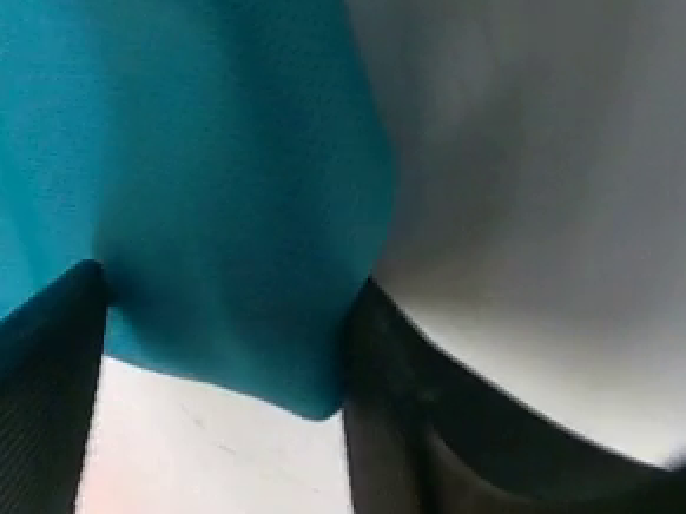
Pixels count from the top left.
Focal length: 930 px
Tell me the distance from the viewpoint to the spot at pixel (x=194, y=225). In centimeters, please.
13.0 cm
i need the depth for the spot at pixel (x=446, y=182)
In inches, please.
5.0 in
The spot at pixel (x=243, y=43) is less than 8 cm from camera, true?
No
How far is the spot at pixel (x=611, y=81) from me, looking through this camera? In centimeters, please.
10.5 cm
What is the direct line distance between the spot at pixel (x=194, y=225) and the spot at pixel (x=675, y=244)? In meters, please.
0.063 m
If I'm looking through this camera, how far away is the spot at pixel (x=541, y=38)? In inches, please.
4.1 in
